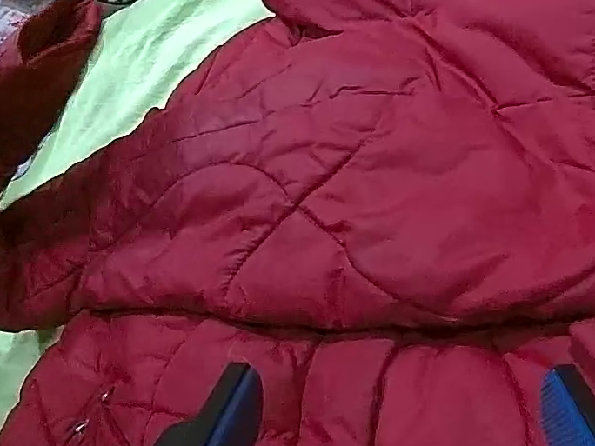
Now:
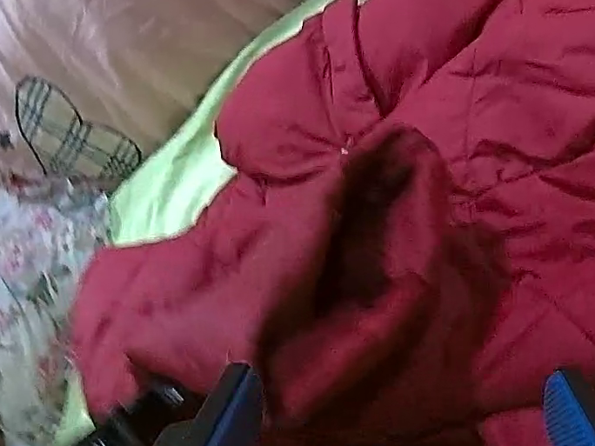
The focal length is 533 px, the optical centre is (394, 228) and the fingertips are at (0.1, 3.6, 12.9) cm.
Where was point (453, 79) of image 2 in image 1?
out of view
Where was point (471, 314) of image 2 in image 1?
[570, 210]
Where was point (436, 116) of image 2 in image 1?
[564, 4]
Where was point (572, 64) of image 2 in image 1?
out of view
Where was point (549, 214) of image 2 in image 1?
out of view
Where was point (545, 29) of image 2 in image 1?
out of view
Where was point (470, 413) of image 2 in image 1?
[556, 309]
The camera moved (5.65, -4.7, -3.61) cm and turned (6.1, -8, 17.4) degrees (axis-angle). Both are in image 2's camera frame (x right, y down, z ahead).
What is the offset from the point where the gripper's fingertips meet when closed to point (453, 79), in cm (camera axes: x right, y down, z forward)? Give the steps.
Same point in image 1: out of view, so can't triangulate
Depth by eye ≈ 24.8 cm
Right of the camera ≈ 2.8 cm
Down from the camera ≈ -7.1 cm
From the fingertips = (right, down, depth) − fingertips = (2.8, -7.1, 24.8) − (0.1, 3.6, 12.9) = (2.7, -10.7, 11.9) cm
Between the fingers? no
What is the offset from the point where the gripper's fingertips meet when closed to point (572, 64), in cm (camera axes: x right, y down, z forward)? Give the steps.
Same point in image 1: out of view, so can't triangulate
Depth by eye ≈ 19.5 cm
Right of the camera ≈ 7.0 cm
Down from the camera ≈ -6.5 cm
From the fingertips = (right, down, depth) − fingertips = (7.0, -6.5, 19.5) − (0.1, 3.6, 12.9) = (6.9, -10.1, 6.6) cm
Between the fingers? no
